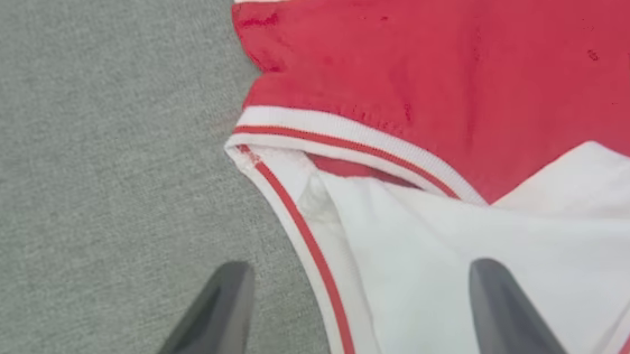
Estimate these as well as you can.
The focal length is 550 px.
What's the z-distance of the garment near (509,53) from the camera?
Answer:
Approx. 229 millimeters
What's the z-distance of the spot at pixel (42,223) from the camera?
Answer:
Approx. 222 millimeters
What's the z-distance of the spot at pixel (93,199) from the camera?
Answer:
Approx. 224 millimeters
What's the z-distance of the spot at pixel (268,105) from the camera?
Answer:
Approx. 223 millimeters
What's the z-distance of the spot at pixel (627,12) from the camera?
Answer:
Approx. 233 millimeters
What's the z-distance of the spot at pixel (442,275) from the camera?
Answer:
Approx. 180 millimeters
